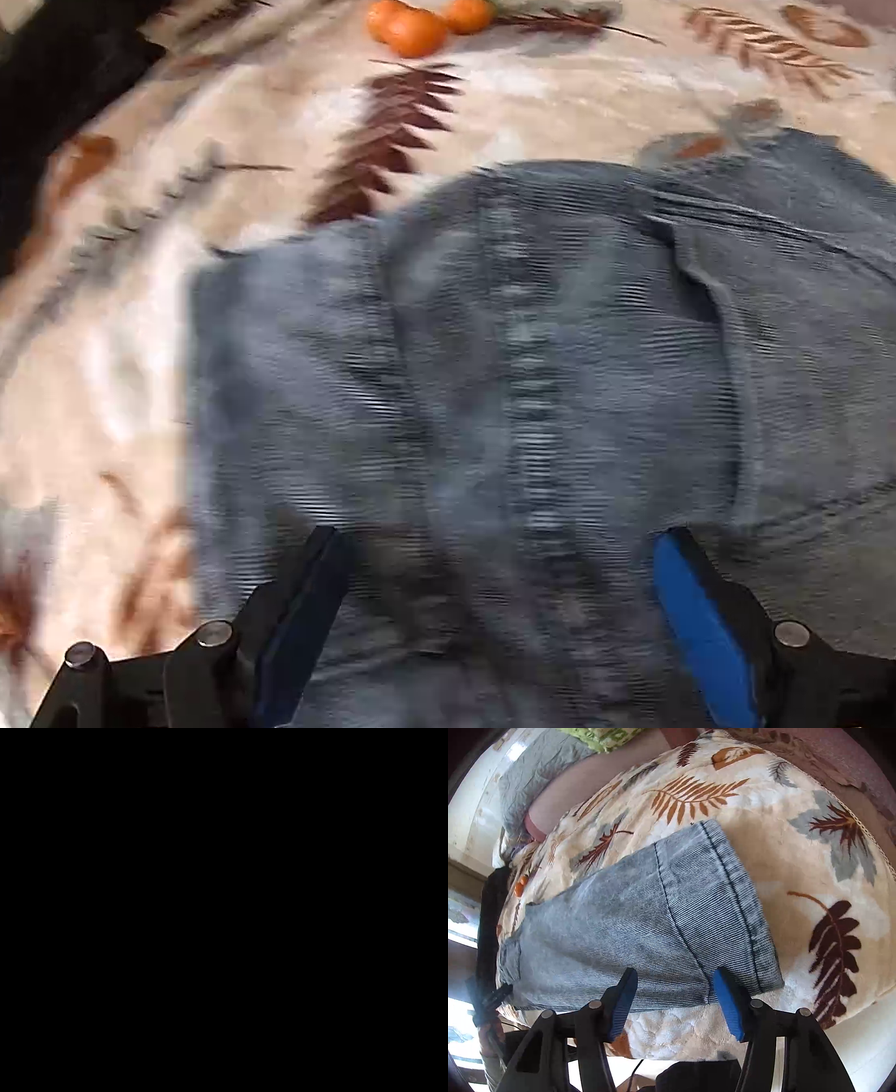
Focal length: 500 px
The spot at (151, 216) is more remote from the camera than the spot at (651, 613) by 13.7 cm.
Weighing the spot at (402, 719) against the spot at (333, 127) for camera distance, the nearer is the spot at (402, 719).
Along the camera's viewing axis, the leaf-print blanket near (498, 106) is 24.5 cm out.
Of the spot at (381, 98) and the spot at (103, 545), the more remote from the camera is the spot at (381, 98).
The spot at (394, 28) appears at a camera distance of 28.1 cm.
